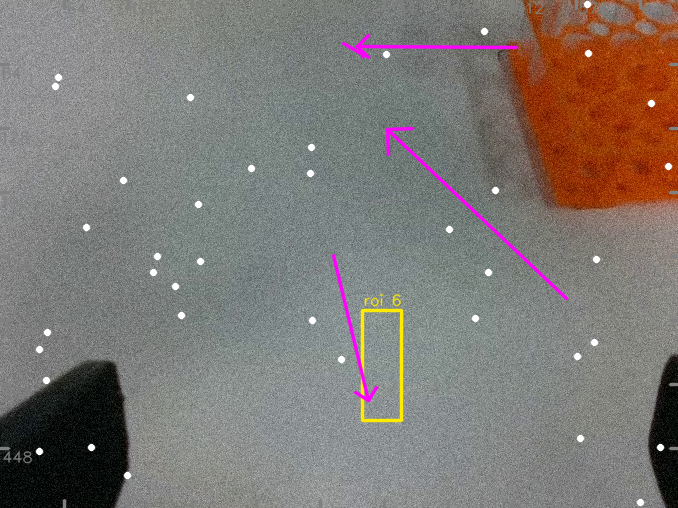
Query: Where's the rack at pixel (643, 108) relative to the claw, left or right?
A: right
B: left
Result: A
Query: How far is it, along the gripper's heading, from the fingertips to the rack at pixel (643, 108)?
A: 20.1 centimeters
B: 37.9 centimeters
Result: B
